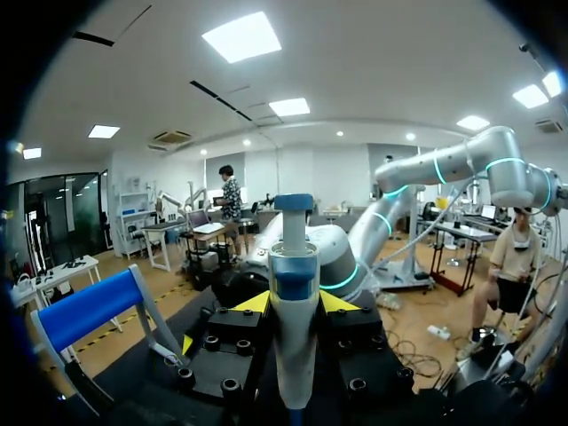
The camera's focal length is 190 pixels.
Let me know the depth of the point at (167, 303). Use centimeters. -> 168.6 centimeters.
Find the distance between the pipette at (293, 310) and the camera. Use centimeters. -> 9.7 centimeters.
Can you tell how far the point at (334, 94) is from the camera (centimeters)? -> 233.5 centimeters.
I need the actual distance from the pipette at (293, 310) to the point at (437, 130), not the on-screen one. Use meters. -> 4.663 meters.
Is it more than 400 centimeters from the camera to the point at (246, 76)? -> No.
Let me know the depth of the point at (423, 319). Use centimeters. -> 127.5 centimeters.
